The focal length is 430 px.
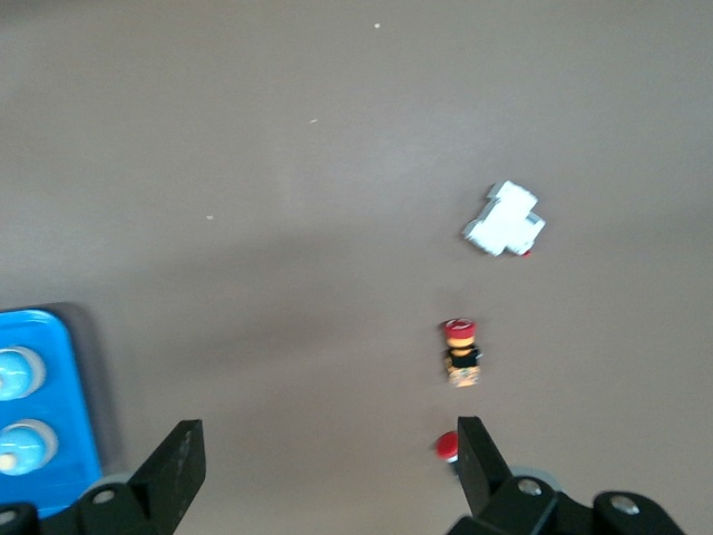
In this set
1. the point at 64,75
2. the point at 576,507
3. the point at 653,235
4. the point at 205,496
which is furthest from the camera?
the point at 205,496

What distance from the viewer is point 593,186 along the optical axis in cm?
52.0

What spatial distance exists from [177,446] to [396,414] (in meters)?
0.462

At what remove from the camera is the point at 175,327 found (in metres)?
0.532

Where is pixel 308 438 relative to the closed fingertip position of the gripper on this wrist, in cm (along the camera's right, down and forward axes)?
(-5.5, 16.1, 39.6)

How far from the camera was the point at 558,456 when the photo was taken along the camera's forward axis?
57.3 centimetres

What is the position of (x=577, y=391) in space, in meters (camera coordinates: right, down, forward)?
(0.286, 0.160, 0.560)

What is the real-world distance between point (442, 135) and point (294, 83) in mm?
182

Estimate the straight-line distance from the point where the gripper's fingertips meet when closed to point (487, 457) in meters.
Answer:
0.065

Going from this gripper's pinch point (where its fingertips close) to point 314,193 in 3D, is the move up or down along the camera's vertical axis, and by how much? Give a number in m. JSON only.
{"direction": "up", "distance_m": 0.150}

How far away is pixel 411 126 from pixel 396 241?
136 mm

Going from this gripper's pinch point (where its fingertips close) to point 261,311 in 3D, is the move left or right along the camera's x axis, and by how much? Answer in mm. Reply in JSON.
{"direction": "left", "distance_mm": 110}

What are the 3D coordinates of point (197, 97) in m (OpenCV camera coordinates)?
(-0.185, -0.197, 0.492)

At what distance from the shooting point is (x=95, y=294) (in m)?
0.523

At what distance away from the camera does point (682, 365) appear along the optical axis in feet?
1.830

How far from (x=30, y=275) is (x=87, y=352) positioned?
0.114 m

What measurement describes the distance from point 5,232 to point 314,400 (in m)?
0.424

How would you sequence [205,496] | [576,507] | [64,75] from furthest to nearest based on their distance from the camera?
1. [205,496]
2. [64,75]
3. [576,507]

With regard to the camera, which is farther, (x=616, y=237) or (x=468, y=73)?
(x=616, y=237)

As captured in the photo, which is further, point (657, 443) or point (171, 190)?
point (657, 443)

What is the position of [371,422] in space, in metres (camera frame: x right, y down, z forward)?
(0.016, 0.199, 0.558)

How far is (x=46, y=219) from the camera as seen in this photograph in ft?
1.665

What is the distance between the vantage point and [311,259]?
0.524 metres

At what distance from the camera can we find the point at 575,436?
570 millimetres

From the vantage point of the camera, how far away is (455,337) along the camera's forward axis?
0.514 meters

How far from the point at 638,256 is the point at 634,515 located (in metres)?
0.534

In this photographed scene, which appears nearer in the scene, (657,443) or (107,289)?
(107,289)
